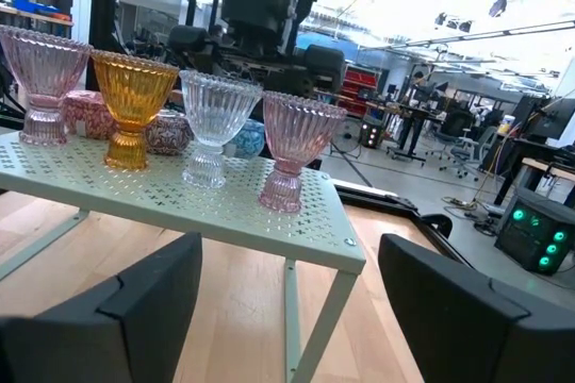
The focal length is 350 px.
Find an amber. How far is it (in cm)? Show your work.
Position in the image: (134, 79)
Edges: (113, 166), (136, 57)
Size in the image = √((136 − 113)² + (166 − 57)²) = 111 px
Physical size ≈ 9.0 cm
Depth = focal length × physical size / size in the image = 350 × 9.0 / 111 = 28.4 cm
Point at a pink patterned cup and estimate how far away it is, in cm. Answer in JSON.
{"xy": [302, 120], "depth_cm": 24.9}
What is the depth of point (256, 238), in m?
0.237
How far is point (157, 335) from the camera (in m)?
0.073
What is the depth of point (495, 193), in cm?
410.5
